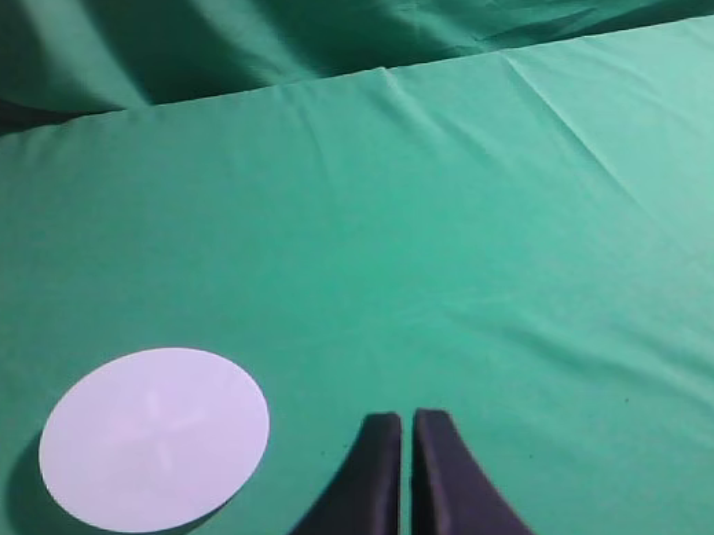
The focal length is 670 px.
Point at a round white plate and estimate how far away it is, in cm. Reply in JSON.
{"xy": [154, 439], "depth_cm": 37.1}
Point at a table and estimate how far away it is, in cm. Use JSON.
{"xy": [535, 226], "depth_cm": 50.7}
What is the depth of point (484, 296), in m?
0.45
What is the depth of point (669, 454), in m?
0.36
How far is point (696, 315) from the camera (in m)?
0.43
